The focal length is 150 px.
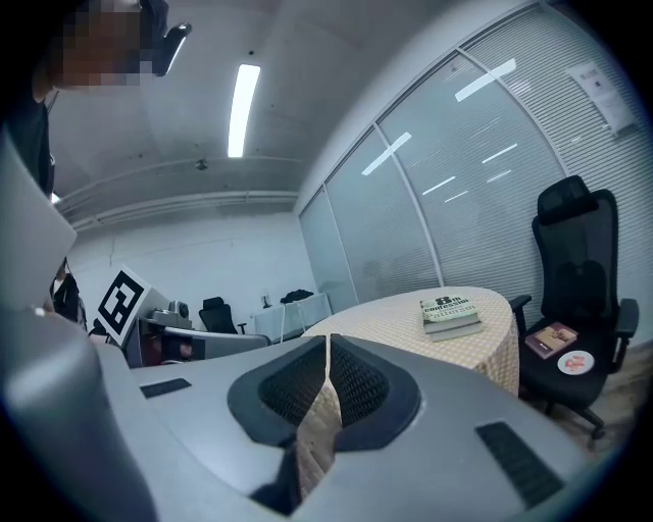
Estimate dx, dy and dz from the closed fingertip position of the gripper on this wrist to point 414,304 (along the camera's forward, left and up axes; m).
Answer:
(0.671, -0.489, -0.198)

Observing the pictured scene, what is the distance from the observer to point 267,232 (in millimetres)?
2837

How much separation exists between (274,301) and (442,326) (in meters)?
2.648

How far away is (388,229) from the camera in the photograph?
1.430 metres

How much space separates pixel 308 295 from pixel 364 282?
4.258 feet

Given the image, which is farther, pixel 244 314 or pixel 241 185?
pixel 241 185

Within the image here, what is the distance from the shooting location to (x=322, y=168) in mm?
2078

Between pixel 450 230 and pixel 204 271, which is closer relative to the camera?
pixel 450 230

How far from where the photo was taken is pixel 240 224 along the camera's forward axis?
8.725ft

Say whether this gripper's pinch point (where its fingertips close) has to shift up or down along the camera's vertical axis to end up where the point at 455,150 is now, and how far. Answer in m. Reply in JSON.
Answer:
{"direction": "up", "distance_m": 0.829}

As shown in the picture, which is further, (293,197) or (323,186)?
(293,197)

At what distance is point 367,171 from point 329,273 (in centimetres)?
156.2

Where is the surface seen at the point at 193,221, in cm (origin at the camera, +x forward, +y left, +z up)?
(229.8, 250.9, 70.3)

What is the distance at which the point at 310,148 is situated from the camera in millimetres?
2205

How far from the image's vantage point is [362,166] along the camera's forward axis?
1.519m

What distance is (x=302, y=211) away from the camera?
285.0 centimetres

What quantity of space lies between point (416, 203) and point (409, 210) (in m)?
0.091

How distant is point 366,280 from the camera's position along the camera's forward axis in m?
1.782

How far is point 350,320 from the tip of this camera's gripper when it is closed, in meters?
0.813

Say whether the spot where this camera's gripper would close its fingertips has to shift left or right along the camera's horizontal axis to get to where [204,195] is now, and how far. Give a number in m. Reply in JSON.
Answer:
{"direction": "left", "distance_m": 1.984}

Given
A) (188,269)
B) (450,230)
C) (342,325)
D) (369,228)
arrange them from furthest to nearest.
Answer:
1. (188,269)
2. (369,228)
3. (450,230)
4. (342,325)

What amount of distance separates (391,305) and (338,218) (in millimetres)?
1426

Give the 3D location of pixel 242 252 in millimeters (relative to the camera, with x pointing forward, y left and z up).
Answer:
(2570, 1543, 127)

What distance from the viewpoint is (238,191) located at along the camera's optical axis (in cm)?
228.3

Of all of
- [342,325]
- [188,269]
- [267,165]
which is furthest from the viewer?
[267,165]

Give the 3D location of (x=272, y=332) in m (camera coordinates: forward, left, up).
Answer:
(1.992, 0.778, -1.038)

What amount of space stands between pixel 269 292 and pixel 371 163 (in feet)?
8.122
